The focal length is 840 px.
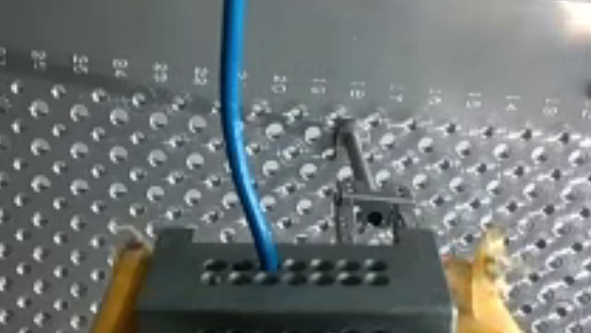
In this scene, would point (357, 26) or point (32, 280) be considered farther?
point (32, 280)

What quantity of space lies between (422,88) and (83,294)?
21.4cm

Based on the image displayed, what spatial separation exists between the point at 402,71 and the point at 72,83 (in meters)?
0.166

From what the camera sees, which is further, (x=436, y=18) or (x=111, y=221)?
(x=111, y=221)

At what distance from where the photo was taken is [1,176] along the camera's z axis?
44.4cm

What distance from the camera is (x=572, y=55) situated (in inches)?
16.85

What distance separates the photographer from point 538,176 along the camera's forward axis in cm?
44.6

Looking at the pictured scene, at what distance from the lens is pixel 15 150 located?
0.438m

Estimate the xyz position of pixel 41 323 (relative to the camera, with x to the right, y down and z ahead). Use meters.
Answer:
(-0.142, 0.088, 0.469)

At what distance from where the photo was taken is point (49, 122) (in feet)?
1.424

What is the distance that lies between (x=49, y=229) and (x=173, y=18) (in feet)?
0.432

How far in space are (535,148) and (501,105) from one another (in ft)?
0.097

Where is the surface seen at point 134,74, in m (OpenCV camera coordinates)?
(-0.081, -0.046, 0.428)

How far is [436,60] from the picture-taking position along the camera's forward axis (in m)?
0.428

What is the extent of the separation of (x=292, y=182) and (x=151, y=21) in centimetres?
10.8

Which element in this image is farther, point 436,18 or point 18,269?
point 18,269

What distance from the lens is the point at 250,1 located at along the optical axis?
1.376ft

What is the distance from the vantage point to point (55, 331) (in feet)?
1.540

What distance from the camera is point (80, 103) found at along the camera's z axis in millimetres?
432

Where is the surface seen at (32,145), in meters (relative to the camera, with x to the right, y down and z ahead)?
(-0.135, -0.011, 0.438)

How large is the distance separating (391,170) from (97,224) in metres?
0.159
